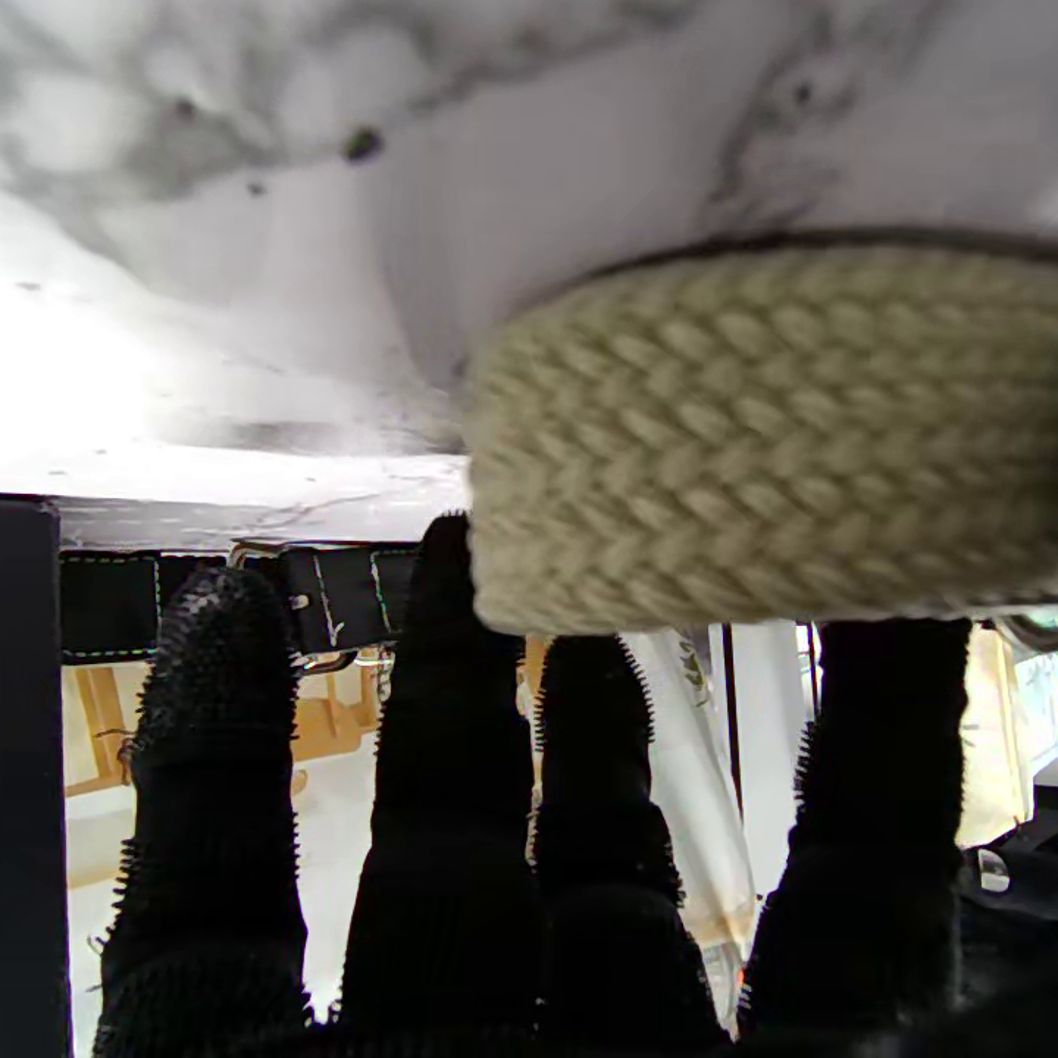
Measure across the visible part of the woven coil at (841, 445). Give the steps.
Actual size ≈ 3.3 cm
Endpoints: (831, 247), (851, 614)
Size in pixels = sqrt((851 - 831)^2 + (614 - 247)^2) = 368 px
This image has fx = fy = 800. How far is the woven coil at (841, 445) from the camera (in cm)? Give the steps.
Distance = focal length * actual size / size in pixels = 800 * 3.3 / 368 = 7.2 cm
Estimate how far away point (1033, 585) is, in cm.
7.5
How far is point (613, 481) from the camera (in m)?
0.074
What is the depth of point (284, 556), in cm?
24.5
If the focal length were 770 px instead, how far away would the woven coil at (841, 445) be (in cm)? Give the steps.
Distance = focal length * actual size / size in pixels = 770 * 3.3 / 368 = 6.9 cm
